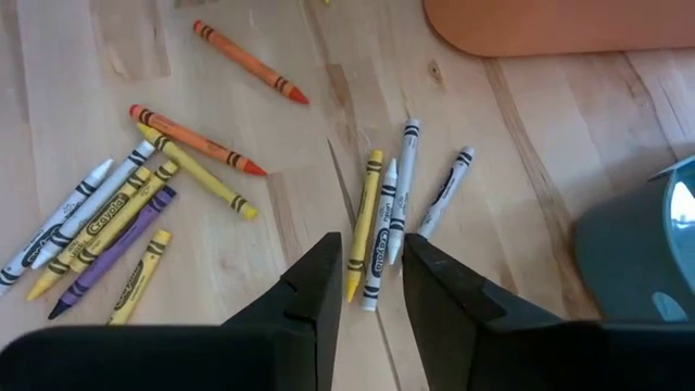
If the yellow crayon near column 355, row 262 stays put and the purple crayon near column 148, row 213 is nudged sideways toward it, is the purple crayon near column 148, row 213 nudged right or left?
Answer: right
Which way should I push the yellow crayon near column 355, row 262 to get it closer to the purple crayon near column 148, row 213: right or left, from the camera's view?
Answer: left
